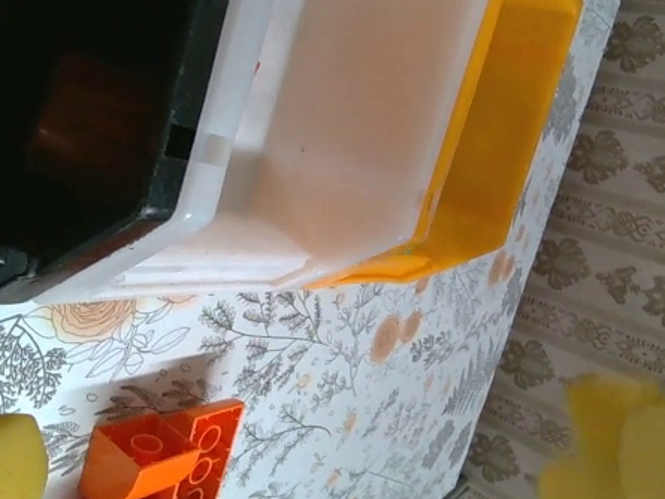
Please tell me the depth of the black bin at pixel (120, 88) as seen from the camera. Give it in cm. Around 12.3 cm
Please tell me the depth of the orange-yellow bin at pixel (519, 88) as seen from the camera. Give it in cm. Around 31.2 cm
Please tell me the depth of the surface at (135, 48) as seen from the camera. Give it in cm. Around 12.0 cm
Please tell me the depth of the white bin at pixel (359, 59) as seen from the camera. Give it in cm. Around 22.8 cm
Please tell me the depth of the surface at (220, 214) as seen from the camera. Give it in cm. Around 24.2 cm
